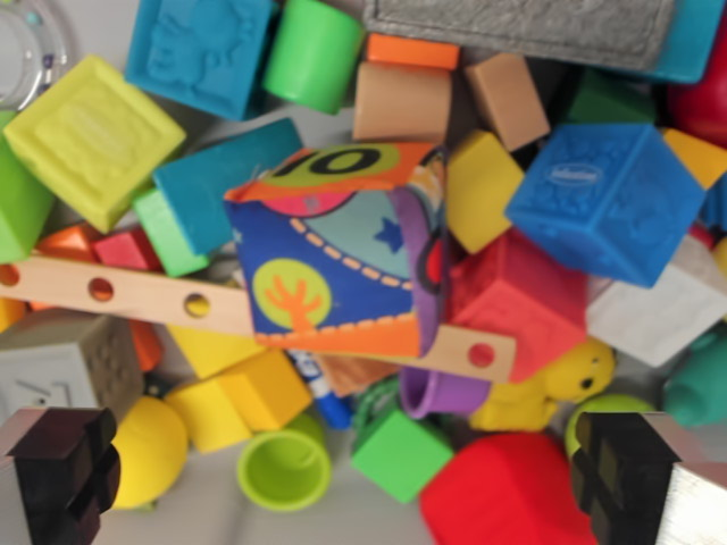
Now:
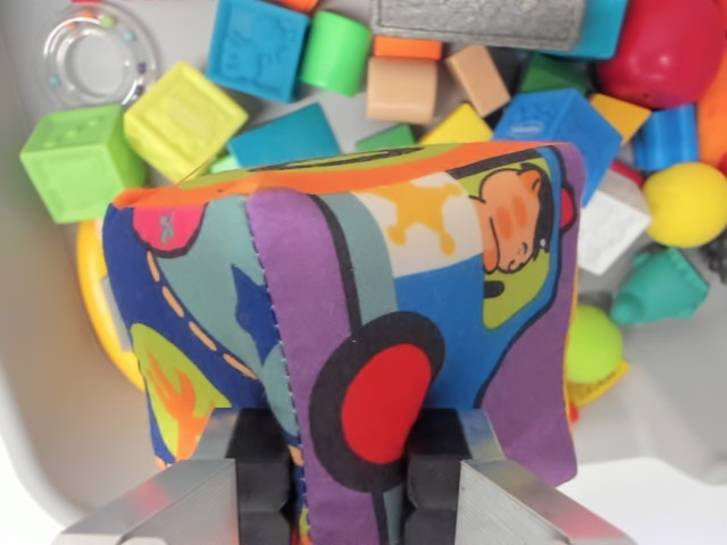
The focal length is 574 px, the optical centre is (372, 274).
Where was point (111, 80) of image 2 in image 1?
[8, 76]
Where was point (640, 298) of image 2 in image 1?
[701, 393]
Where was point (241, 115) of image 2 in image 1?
[176, 133]
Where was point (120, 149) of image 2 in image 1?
[10, 172]
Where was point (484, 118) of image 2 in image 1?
[513, 154]
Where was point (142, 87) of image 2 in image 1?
[46, 88]
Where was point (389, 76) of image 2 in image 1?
[386, 89]
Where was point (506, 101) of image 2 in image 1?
[545, 132]
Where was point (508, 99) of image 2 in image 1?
[548, 129]
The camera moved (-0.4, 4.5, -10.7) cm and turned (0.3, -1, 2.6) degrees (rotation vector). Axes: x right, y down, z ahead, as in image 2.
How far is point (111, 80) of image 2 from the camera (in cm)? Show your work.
In image 1: (8, 76)
Lens distortion: small
With the camera's turn undone = (8, 76) rotated by (-0.3, 1, -2.6) degrees = (14, 98)
Disparity in x = 14 - 111 = -97 px
Pixels from centre = 14 - 372 = -358 px
Depth = (focal length * move right - pixels from centre * move ahead) / disparity = (574 * (-0.4) - (-358) * (-10.7)) / (-97) = (-229.6 - 3830.6) / (-97) = -4060.2 / (-97) = 41.9 cm
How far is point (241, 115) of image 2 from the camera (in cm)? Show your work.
In image 1: (176, 133)
Lens distortion: small
With the camera's turn undone = (176, 133) rotated by (-0.3, 1, -2.6) degrees = (181, 146)
Disparity in x = 181 - 241 = -60 px
Pixels from centre = 181 - 372 = -191 px
Depth = (focal length * move right - pixels from centre * move ahead) / disparity = (574 * (-0.4) - (-191) * (-10.7)) / (-60) = (-229.6 - 2043.7) / (-60) = -2273.3 / (-60) = 37.9 cm
